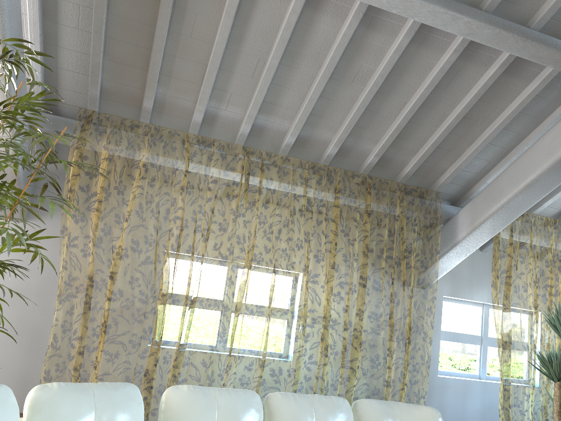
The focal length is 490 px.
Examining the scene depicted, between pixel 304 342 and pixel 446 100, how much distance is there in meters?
6.37

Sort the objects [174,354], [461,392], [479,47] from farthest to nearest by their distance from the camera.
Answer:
[174,354] → [461,392] → [479,47]

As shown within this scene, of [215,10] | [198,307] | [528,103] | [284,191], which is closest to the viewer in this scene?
[215,10]

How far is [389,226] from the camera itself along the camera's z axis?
1054 cm

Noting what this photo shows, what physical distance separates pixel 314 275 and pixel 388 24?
693 centimetres

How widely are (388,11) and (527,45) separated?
1.01 m

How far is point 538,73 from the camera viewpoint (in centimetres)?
395

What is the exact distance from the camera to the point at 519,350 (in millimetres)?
10404

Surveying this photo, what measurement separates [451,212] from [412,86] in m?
1.73

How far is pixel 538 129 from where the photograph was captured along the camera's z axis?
4419 millimetres

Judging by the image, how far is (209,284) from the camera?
9.79m

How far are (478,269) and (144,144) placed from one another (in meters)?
7.09

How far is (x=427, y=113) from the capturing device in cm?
428

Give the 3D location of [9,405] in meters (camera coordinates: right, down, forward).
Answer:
(-0.98, 0.70, 1.75)

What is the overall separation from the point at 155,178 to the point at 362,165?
21.7 feet

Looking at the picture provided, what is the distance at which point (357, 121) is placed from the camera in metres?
4.34

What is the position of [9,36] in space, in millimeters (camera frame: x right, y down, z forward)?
(-1658, -1065, 2974)

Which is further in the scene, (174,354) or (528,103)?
(174,354)

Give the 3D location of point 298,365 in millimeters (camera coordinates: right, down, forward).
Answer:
(490, 4146, 12970)

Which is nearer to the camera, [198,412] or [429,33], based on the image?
[198,412]

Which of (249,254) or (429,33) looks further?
(249,254)

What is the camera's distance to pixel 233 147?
33.9 ft

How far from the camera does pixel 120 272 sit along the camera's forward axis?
9649mm
